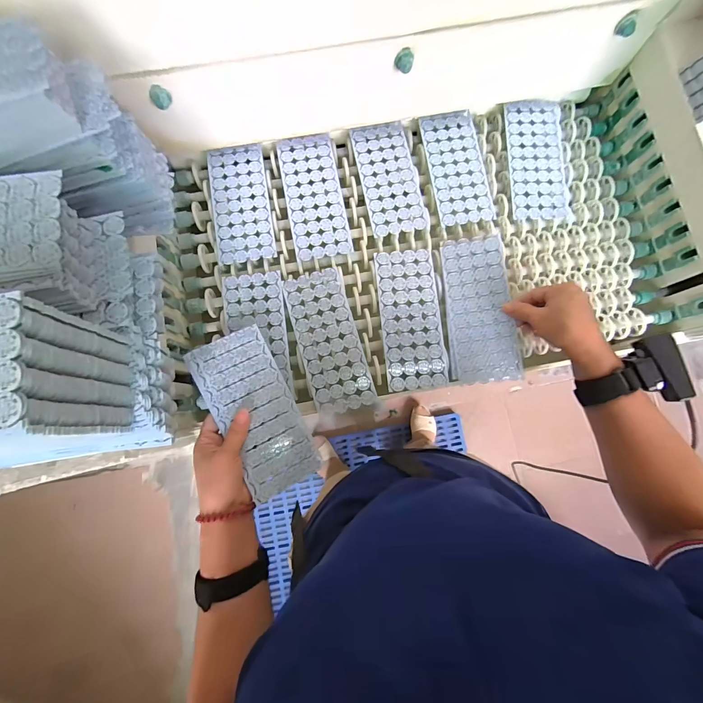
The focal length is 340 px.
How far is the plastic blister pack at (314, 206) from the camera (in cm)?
51.4
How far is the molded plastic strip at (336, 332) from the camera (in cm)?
47.6
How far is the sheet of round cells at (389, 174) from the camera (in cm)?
52.1
